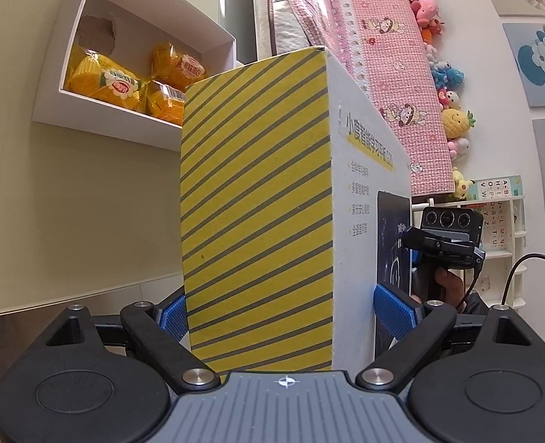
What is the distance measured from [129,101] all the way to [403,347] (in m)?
0.283

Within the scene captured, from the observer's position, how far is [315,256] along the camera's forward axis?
10.1 cm

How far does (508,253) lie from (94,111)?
174.3 centimetres

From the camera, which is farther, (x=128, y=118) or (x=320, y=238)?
(x=128, y=118)

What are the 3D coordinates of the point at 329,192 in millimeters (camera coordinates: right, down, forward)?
(19, -9, 99)

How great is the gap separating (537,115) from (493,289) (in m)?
1.059

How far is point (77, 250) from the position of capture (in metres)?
0.238

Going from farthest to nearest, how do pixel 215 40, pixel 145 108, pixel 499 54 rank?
pixel 499 54 > pixel 215 40 > pixel 145 108

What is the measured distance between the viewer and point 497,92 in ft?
4.279

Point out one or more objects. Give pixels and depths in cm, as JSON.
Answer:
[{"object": "white shelf", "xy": [507, 243], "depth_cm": 130.9}, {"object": "open white box", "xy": [98, 114], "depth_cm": 21.6}]

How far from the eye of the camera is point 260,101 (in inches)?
4.10

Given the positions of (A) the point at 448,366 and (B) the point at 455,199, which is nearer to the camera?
(A) the point at 448,366

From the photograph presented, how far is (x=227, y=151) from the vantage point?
0.111 meters

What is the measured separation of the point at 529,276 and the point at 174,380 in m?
1.933

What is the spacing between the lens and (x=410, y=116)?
137.1 cm

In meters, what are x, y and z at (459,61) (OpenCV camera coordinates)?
(1.088, -0.942, 1.381)

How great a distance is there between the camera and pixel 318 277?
0.101 metres

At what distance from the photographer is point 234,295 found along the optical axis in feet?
0.364
